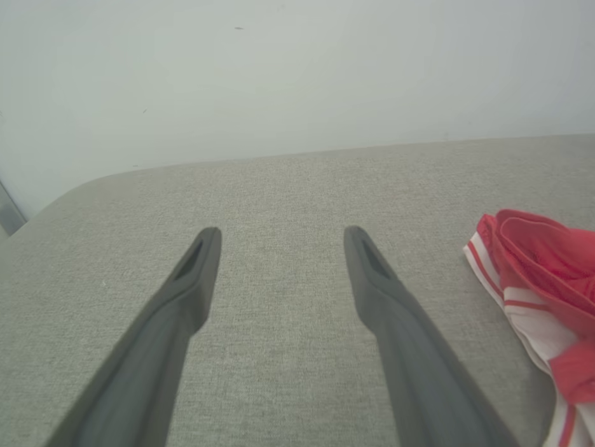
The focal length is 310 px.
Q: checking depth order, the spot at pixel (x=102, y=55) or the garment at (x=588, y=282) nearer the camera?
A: garment at (x=588, y=282)
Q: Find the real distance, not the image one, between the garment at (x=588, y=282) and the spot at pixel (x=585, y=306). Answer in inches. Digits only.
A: 1.0
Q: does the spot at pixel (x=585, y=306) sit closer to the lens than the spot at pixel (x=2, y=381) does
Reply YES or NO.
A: YES
